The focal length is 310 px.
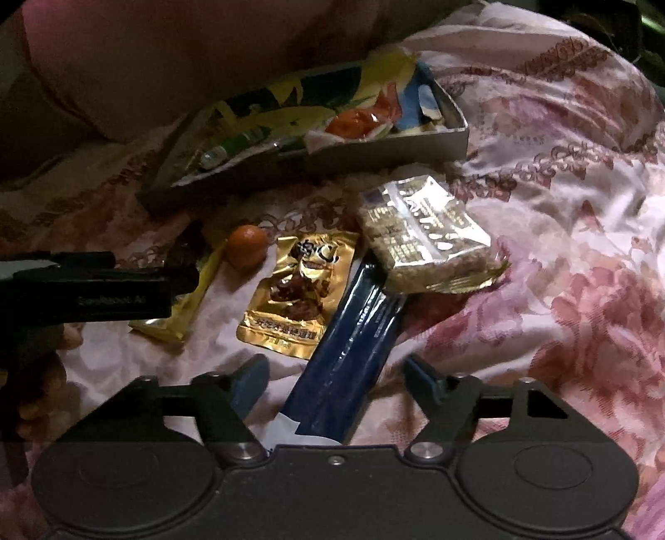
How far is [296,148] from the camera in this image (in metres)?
0.257

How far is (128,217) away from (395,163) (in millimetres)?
307

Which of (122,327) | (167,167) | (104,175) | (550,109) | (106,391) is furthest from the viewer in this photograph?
(104,175)

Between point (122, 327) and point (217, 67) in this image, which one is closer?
point (122, 327)

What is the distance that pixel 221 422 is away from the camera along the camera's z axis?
6.6cm

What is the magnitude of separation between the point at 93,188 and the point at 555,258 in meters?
0.594

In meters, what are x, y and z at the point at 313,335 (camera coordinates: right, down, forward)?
(-0.014, 0.030, 0.188)

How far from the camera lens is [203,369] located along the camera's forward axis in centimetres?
17.8

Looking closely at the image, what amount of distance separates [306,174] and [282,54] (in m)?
0.485

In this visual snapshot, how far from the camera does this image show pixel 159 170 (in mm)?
325

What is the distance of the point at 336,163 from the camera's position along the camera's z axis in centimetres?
26.3

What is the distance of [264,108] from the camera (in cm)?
40.6

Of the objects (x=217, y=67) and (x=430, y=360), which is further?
(x=217, y=67)

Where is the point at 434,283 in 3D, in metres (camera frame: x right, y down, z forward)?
(0.058, -0.001, 0.177)

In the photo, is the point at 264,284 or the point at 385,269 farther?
the point at 264,284

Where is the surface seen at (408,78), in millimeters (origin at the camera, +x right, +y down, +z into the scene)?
(101, -291, 356)

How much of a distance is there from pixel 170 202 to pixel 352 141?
0.202 meters

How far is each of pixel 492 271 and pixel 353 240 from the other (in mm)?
101

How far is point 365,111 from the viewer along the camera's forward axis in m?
0.259

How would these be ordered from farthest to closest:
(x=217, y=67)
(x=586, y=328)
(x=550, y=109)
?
1. (x=217, y=67)
2. (x=550, y=109)
3. (x=586, y=328)

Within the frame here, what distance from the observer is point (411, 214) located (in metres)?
0.206

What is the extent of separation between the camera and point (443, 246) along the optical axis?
0.606ft

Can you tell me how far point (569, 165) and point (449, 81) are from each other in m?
0.193
